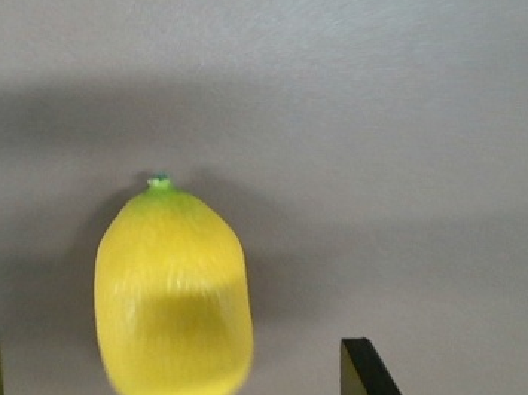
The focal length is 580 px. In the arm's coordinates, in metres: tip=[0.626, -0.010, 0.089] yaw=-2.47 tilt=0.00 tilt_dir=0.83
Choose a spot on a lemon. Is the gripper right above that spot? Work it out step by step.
Lemon: pixel (173, 300)
Where the gripper would land: (177, 305)
Error right in the image ≈ -0.002 m
Error up in the image ≈ 0.002 m
Image right, in the arm's axes = (cos(yaw), sin(yaw)) = (cos(-2.47), sin(-2.47)) = (-0.783, -0.622)
Image up, in the arm's axes = (-sin(yaw), cos(yaw)) = (0.622, -0.783)
Move = error right × image right + error up × image up = -0.002 × (-0.783, -0.622) + 0.002 × (0.622, -0.783) = (0.003, 0.000) m
New position = tip + move = (0.626, -0.010) + (0.003, 0.000) = (0.629, -0.010) m
Distance to move = √(0.003² + 0.000²) = 0.003 m
Lined up (within 0.02 m)? 0.003 < 0.02, so yes
